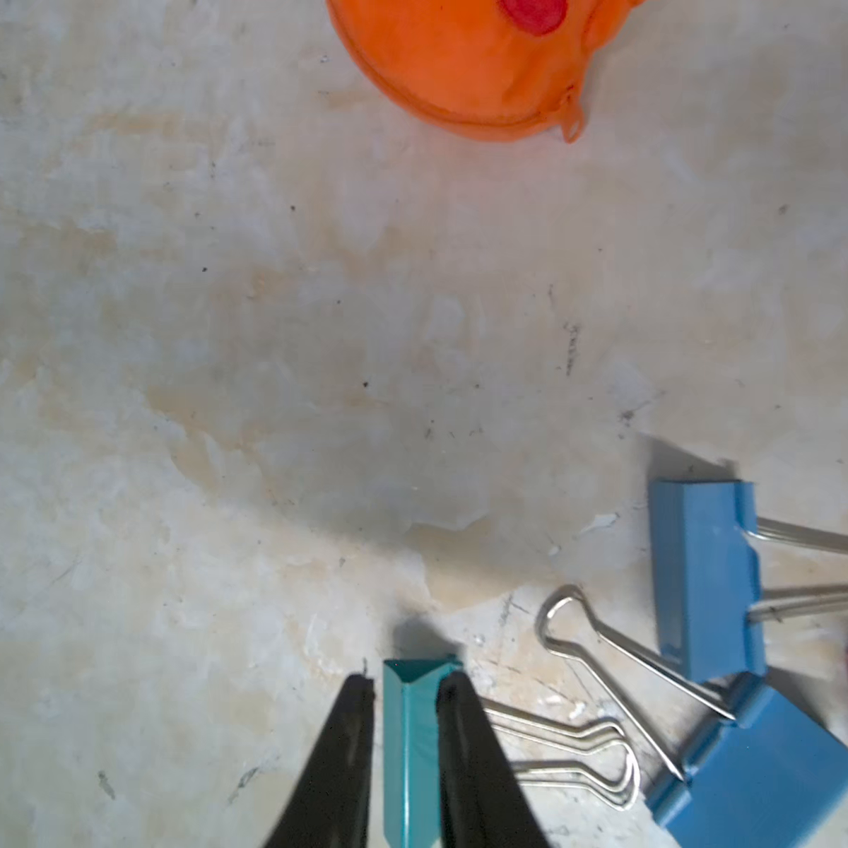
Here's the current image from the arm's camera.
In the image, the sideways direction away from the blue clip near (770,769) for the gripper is left.
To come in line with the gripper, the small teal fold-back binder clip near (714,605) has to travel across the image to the left.
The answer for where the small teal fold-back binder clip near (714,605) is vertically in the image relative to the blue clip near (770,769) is up.
